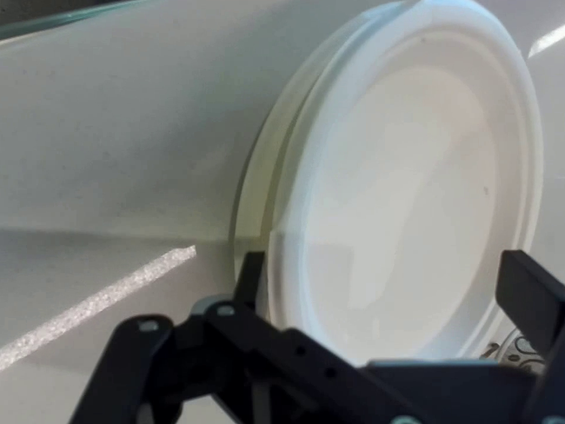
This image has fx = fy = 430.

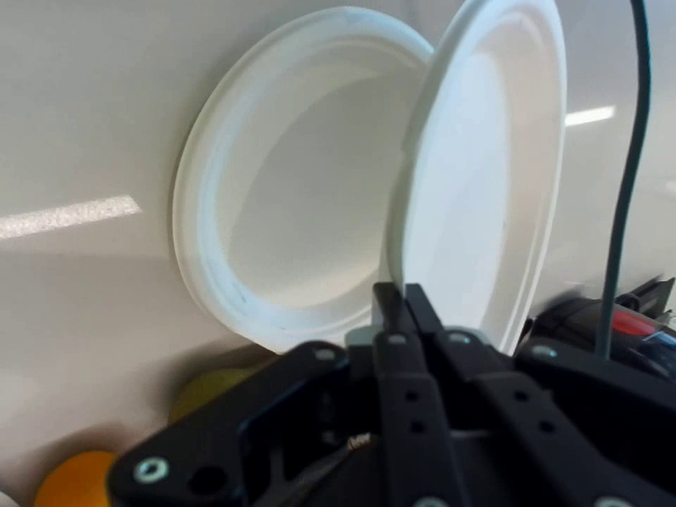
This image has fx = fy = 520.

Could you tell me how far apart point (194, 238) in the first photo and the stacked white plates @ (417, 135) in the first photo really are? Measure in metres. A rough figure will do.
0.13
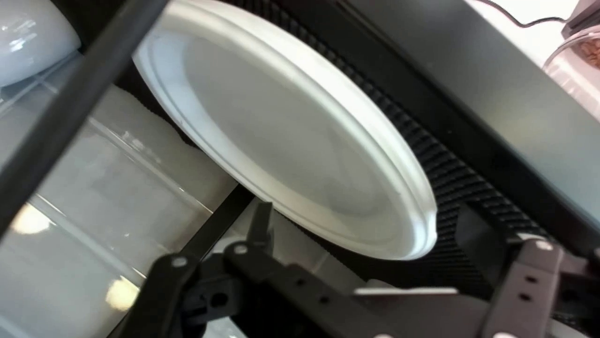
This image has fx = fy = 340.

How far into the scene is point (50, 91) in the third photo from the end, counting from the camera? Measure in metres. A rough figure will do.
0.15
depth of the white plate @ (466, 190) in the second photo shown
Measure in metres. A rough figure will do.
0.21
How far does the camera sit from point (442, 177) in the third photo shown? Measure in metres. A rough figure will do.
0.18
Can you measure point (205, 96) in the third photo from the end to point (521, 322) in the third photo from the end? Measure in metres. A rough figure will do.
0.14
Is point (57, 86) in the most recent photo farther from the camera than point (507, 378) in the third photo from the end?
Yes.
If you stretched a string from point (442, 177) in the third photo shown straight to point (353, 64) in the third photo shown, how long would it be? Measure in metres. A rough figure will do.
0.07
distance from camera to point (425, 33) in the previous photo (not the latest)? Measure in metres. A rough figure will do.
0.35
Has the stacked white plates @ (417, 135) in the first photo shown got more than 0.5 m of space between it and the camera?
No.
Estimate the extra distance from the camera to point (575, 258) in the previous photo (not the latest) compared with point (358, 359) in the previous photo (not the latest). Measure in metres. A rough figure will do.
0.46
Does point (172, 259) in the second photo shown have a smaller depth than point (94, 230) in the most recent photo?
Yes.
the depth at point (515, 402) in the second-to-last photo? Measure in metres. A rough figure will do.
0.10
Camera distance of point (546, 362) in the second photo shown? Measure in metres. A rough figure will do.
0.12
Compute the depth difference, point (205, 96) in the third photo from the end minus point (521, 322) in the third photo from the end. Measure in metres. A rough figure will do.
0.04
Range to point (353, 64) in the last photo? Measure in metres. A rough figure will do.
0.16
